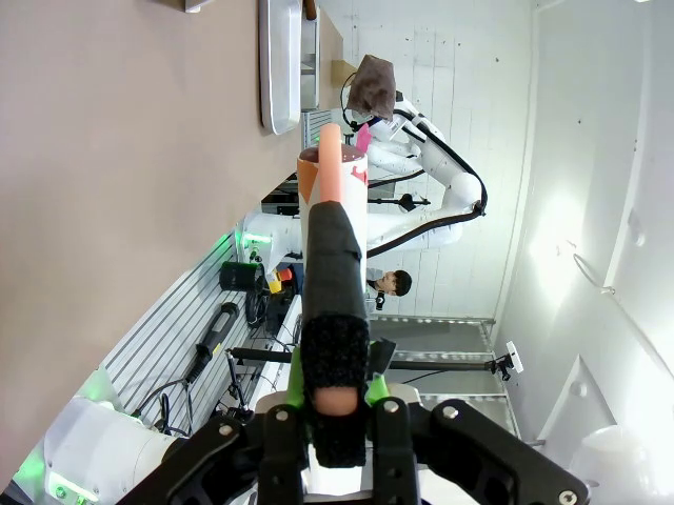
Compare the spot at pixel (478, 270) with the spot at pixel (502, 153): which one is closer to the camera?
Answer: Looks like the spot at pixel (502, 153).
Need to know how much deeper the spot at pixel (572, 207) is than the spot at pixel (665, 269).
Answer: 1.16 m more distance.
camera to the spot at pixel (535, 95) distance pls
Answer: Roughly 3.43 m from the viewpoint.
